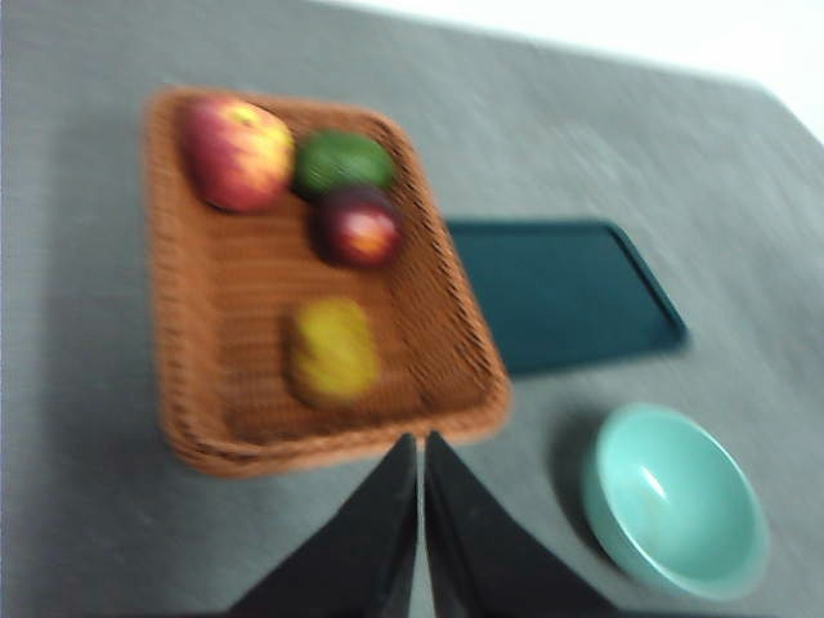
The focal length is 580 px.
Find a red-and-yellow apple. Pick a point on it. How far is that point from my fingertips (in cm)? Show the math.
Where the fingertips would meet: pixel (426, 450), depth ≈ 12.3 cm
Red-and-yellow apple: pixel (240, 151), depth ≈ 39.0 cm
Ahead = object depth - fingertip depth = 39.0 - 12.3 = 26.7 cm
Right of the fingertips ≈ -12.2 cm
Down from the fingertips ≈ -13.5 cm
Total distance = sqrt(ahead^2 + right^2 + down^2) = sqrt(26.7^2 + (-12.2)^2 + (-13.5)^2) = 32.3 cm
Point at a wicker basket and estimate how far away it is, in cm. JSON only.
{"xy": [192, 438], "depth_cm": 28.0}
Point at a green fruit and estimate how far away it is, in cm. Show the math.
Position in the image: (343, 162)
Edges: (294, 168), (388, 154)
Size in pixels = sqrt((388 - 294)^2 + (168 - 154)^2) = 95 px
Physical size ≈ 7.3 cm
Depth = focal length * physical size / size in pixels = 580 * 7.3 / 95 = 44.6 cm
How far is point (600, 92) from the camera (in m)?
0.814
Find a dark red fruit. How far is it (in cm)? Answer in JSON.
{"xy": [359, 225], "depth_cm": 40.4}
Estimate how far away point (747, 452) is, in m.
0.496
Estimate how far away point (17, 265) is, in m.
0.366
